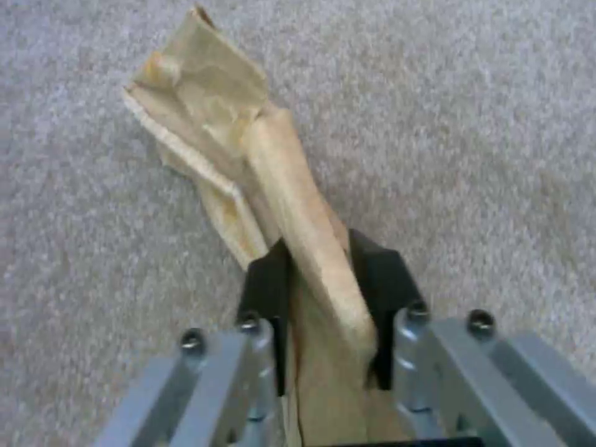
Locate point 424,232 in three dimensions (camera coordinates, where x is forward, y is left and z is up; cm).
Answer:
(16.1, -6.7, -0.5)

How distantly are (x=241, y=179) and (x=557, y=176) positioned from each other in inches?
7.08

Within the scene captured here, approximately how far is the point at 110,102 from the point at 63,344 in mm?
110

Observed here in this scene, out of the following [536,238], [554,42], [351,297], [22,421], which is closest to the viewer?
[351,297]

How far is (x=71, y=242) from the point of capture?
0.511 feet

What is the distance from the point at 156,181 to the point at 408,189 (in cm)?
14.0

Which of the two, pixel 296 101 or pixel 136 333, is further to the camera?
pixel 296 101

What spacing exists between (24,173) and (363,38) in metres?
0.216

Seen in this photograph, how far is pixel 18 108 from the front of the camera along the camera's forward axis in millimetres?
185

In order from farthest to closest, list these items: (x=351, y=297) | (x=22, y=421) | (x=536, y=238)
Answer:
1. (x=536, y=238)
2. (x=22, y=421)
3. (x=351, y=297)

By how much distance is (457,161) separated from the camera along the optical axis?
178 millimetres

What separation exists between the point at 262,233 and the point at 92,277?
0.088m

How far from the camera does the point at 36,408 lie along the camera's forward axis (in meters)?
0.129

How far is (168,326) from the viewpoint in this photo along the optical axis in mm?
142

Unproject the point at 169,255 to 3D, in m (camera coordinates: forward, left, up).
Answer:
(0.154, 0.065, -0.013)

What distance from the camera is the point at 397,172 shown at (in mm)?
174

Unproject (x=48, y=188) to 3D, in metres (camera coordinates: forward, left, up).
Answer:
(0.167, 0.137, 0.013)

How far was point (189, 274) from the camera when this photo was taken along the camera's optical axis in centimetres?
15.1

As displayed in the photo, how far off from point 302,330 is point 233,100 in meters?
0.079

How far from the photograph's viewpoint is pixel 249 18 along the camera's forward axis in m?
0.217

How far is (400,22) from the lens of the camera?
0.717ft

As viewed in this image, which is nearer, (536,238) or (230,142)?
(230,142)

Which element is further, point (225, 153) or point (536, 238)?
point (536, 238)
